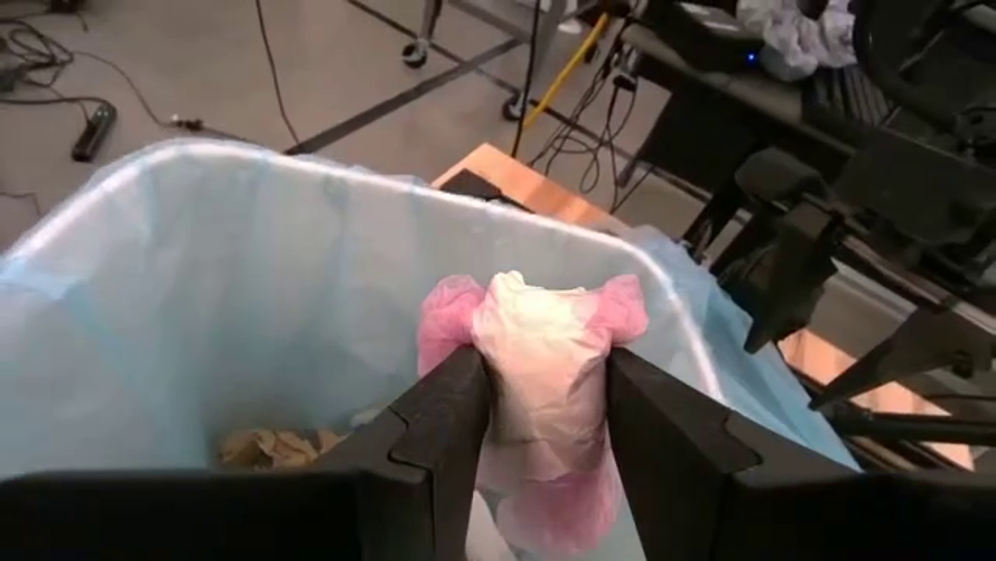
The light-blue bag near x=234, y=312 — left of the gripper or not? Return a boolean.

true

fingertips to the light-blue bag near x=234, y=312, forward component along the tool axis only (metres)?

0.129m

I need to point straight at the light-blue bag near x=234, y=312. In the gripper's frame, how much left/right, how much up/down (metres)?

left by 0.142m, then down by 0.041m

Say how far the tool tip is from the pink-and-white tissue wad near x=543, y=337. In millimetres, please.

13mm

